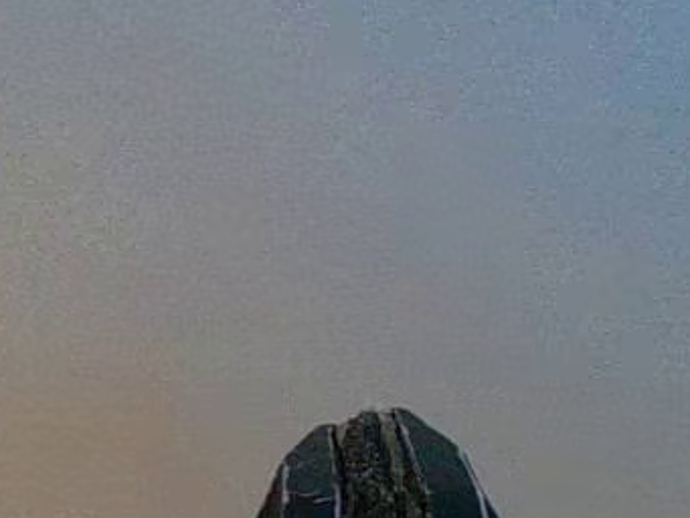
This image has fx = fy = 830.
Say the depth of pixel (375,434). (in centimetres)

~9.3 cm.

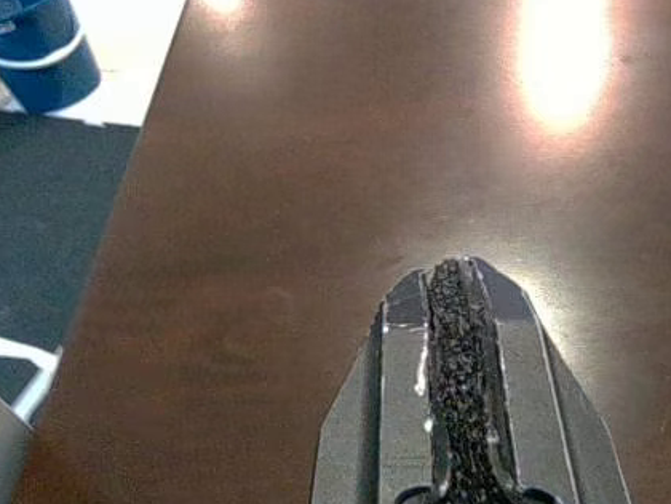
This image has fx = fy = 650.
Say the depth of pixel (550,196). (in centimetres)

~21.4 cm.

